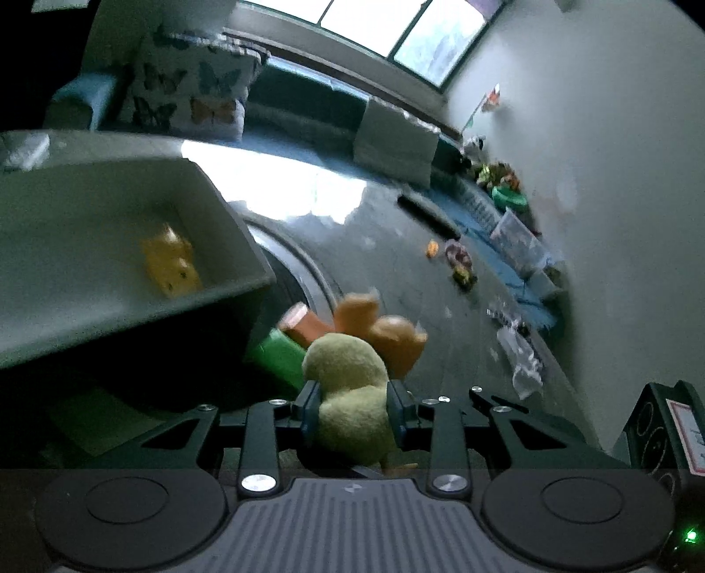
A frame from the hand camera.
**Give the 3D distance separating the spot at x=305, y=156 and the spot at x=338, y=236. (Unit: feet) Leave out the unit.**
4.1

**Estimate, in the real 3D scene, the distance from the spot at x=590, y=220 to the spot at x=466, y=72. (Unit: feet) Leave out the unit.**
5.7

**Work out how far the spot at x=84, y=264 is from the camera's viewpoint. (Unit: feet) Leave out the unit.**
0.7

**Depth to the spot at x=590, y=220, please. (Unit: feet) Leave out the unit.**
5.2

**Depth difference? the spot at x=466, y=72 vs. the spot at x=338, y=236. (Unit: feet) Leave out the unit.**
5.8

